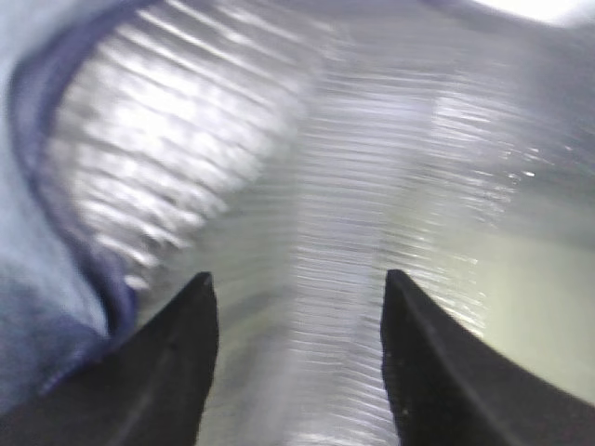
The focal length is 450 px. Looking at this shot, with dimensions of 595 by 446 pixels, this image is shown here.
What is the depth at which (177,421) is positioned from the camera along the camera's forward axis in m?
0.086

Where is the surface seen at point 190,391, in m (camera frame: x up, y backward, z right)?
(-0.038, -0.095, -0.023)

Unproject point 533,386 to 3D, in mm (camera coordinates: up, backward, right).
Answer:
(-28, -71, 36)

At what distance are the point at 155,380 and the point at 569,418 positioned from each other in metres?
0.060

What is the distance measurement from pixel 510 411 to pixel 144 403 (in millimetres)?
51

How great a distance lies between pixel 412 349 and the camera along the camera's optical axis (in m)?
0.092

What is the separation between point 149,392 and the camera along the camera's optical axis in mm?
69

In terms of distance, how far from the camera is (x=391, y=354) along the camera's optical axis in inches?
4.26

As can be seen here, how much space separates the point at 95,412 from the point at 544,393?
6.5cm

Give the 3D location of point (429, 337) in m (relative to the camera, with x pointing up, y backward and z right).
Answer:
(-0.024, -0.085, 0.024)

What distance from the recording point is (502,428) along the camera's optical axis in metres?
0.058

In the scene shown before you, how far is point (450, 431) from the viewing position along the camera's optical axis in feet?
0.234

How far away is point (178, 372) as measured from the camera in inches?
3.37

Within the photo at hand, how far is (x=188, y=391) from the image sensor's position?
3.69 inches

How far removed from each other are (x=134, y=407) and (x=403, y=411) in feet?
0.197

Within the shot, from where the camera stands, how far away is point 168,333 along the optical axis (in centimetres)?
8.6

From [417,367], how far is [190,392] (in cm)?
4.7
